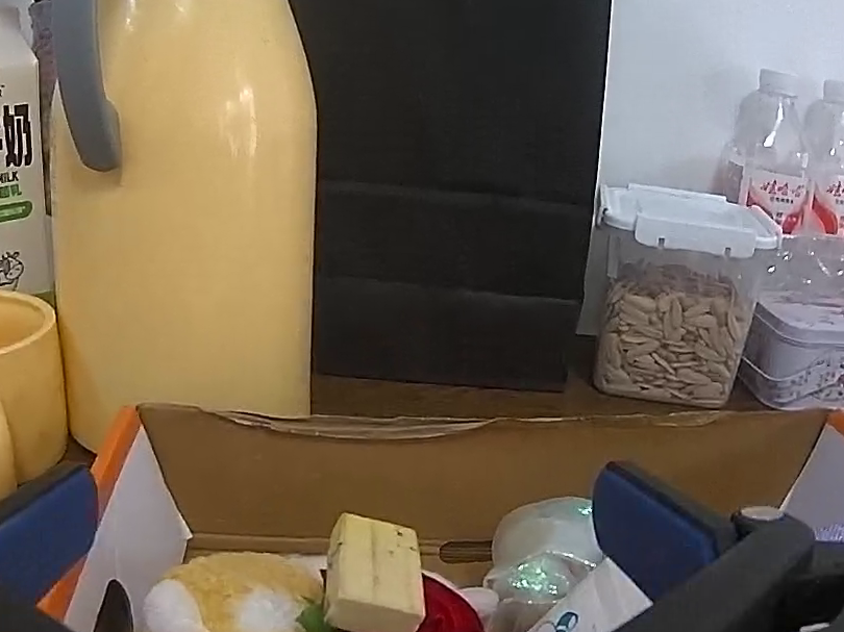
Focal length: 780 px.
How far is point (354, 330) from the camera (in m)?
0.50
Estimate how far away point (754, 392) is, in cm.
49.1
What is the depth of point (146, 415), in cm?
30.2
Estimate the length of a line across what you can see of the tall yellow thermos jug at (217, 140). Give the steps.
Physical size ≈ 13.0 cm
Endpoints: (50, 140), (315, 140)
Size in pixels = 315 − 50 = 265 px
